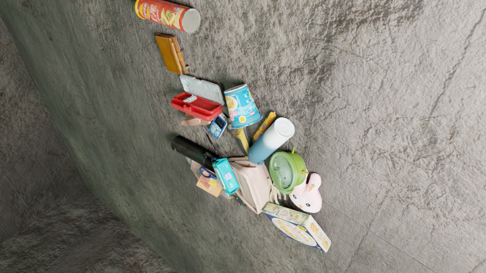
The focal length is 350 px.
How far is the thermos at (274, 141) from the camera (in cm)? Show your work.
Edges: (250, 161), (290, 121)
Actual size across the view ≈ 17.1 cm
Size in the image = √((290 - 250)² + (161 - 121)²) = 57 px
Depth = focal length × actual size / size in the image = 350 × 17.1 / 57 = 105.0 cm
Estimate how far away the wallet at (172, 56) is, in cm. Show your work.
Edges: (162, 33), (180, 74)
Actual size across the view ≈ 14.9 cm
Size in the image = √((180 - 162)² + (74 - 33)²) = 45 px
Depth = focal length × actual size / size in the image = 350 × 14.9 / 45 = 115.9 cm
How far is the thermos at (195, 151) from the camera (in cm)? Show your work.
Edges: (172, 139), (212, 162)
Actual size across the view ≈ 18.3 cm
Size in the image = √((212 - 172)² + (162 - 139)²) = 46 px
Depth = focal length × actual size / size in the image = 350 × 18.3 / 46 = 139.2 cm
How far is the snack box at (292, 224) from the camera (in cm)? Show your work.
Edges: (262, 210), (329, 239)
Actual size across the view ≈ 24.5 cm
Size in the image = √((329 - 262)² + (239 - 210)²) = 73 px
Depth = focal length × actual size / size in the image = 350 × 24.5 / 73 = 117.5 cm
